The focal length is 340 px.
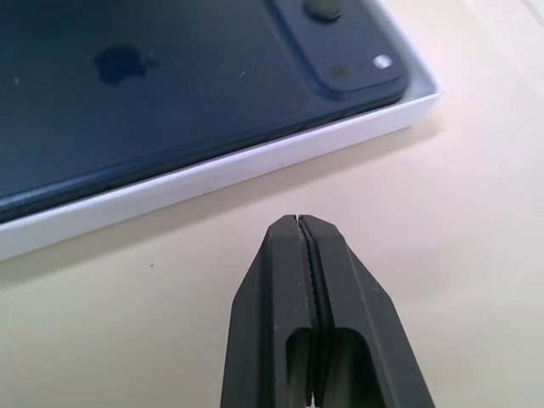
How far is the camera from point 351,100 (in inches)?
5.16

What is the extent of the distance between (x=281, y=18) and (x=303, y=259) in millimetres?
108

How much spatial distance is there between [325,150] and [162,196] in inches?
2.51

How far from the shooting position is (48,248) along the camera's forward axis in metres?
0.107

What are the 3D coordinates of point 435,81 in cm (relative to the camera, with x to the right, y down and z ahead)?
(7.2, -5.3, 14.3)

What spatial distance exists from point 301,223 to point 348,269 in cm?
2.1

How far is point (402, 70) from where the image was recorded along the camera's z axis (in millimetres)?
141

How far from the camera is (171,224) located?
11.4 cm

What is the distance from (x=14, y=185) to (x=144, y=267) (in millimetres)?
45

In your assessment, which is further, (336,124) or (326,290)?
(336,124)

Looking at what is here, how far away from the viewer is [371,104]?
0.133 meters

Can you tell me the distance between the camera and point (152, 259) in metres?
0.110

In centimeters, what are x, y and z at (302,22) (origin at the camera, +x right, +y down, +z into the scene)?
(1.4, -7.4, 13.7)

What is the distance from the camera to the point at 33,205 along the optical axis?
3.96 inches

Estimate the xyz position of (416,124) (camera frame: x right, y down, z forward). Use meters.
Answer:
(0.064, -0.035, 0.145)

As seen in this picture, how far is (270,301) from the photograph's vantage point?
62 mm

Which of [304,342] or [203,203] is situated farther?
[203,203]

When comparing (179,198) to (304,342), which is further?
(179,198)

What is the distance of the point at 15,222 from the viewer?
0.099 m
